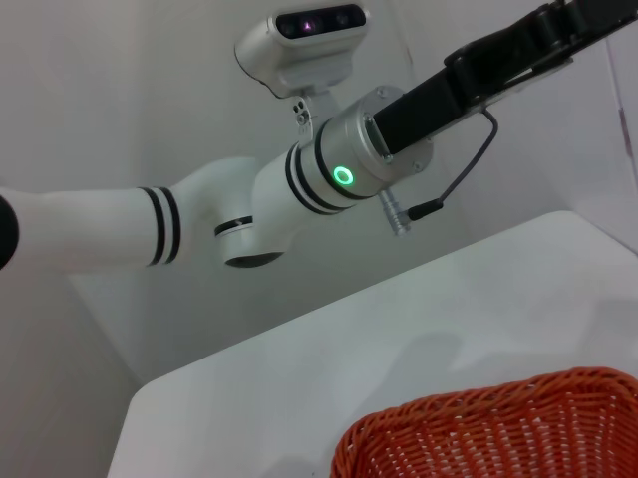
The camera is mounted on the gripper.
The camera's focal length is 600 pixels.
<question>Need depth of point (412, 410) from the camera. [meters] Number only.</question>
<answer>0.402</answer>
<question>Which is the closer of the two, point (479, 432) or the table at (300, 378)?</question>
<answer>point (479, 432)</answer>
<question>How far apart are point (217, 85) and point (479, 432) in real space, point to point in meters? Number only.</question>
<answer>0.616</answer>
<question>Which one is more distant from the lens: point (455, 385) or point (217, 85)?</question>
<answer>point (217, 85)</answer>
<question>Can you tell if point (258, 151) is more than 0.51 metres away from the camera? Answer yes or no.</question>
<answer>Yes</answer>
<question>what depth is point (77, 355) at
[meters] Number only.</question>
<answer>1.039</answer>
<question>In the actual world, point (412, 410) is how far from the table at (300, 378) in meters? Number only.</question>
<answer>0.269</answer>
